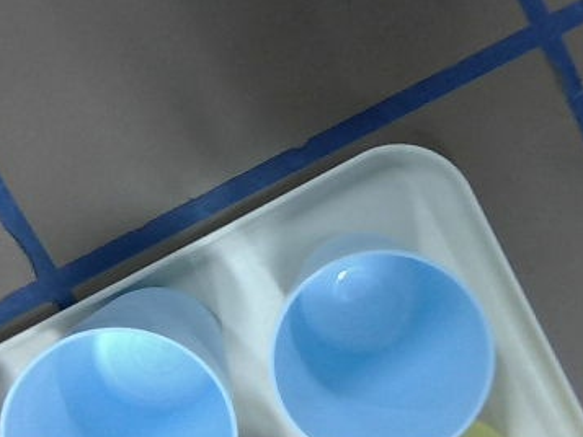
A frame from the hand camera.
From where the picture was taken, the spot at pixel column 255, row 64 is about 321 millimetres away.
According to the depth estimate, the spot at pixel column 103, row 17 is 317 millimetres from the camera.
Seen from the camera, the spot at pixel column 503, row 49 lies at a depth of 321 millimetres.
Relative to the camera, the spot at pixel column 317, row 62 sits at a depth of 321 millimetres.
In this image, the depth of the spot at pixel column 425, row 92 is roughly 324 millimetres.
